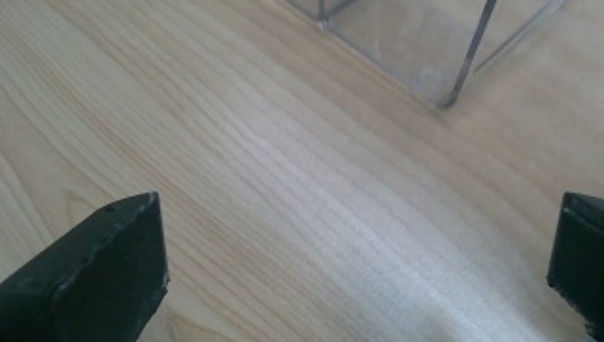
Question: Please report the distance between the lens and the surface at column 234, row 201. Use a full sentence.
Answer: The surface at column 234, row 201 has a depth from the camera of 0.169 metres.

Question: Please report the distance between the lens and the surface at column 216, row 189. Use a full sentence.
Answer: The surface at column 216, row 189 has a depth from the camera of 0.172 metres.

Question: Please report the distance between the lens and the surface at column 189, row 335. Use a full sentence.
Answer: The surface at column 189, row 335 has a depth from the camera of 0.145 metres.

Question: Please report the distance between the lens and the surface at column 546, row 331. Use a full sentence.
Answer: The surface at column 546, row 331 has a depth from the camera of 0.135 metres.

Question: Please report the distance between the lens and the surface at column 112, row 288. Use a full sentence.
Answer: The surface at column 112, row 288 has a depth from the camera of 0.072 metres.

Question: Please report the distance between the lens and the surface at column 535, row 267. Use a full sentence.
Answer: The surface at column 535, row 267 has a depth from the camera of 0.145 metres.

